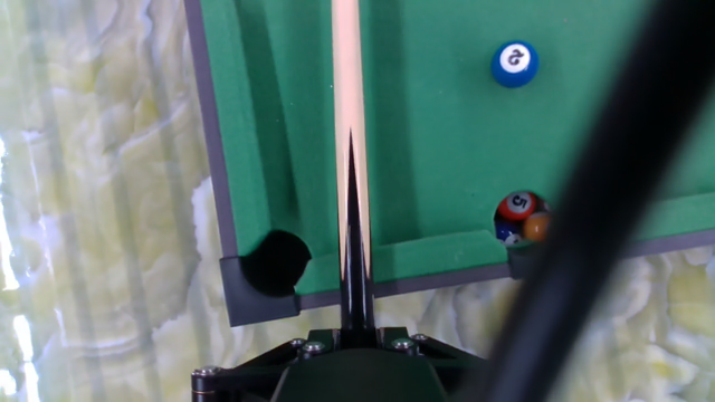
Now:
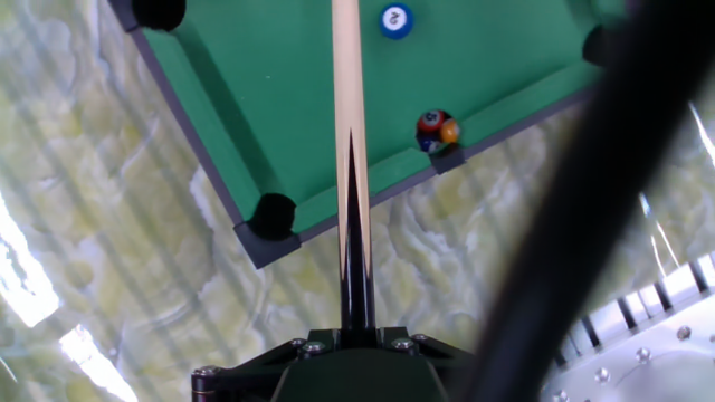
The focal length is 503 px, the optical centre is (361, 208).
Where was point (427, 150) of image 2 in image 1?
[504, 240]
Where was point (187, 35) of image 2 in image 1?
[249, 5]
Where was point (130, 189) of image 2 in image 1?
[122, 174]
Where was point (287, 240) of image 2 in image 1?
[284, 299]
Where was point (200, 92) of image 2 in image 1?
[241, 74]
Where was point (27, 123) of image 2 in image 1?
[36, 60]
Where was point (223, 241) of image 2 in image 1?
[208, 275]
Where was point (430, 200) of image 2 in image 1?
[483, 309]
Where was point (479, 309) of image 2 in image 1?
out of view
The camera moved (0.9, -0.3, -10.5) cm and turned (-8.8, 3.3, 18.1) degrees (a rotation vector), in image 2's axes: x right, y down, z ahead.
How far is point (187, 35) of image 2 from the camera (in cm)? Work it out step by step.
Match in image 1: (249, 5)
Lens distortion: small
With the camera's turn undone = (249, 5) rotated by (8.8, -3.3, -18.1) degrees = (133, -40)
Disparity in y = -40 − 35 = -75 px
Pixels from centre = -40 − 208 = -248 px
Depth = (focal length × move down − pixels from centre × move ahead) ÷ disparity = (503 × (-0.3) − (-248) × (-10.5)) ÷ (-75) = (-150.9 − 2604) ÷ (-75) = -2754.9 ÷ (-75) = 36.7 cm
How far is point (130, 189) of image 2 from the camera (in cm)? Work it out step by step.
Match in image 1: (122, 174)
Lens distortion: small
With the camera's turn undone = (122, 174) rotated by (8.8, -3.3, -18.1) degrees = (72, 179)
Disparity in x = 72 − 130 = -58 px
Pixels from centre = 72 − 361 = -289 px
Depth = (focal length × move right − pixels from centre × move ahead) ÷ disparity = (503 × 0.9 − (-289) × (-10.5)) ÷ (-58) = (452.7 − 3034.5) ÷ (-58) = -2581.8 ÷ (-58) = 44.5 cm
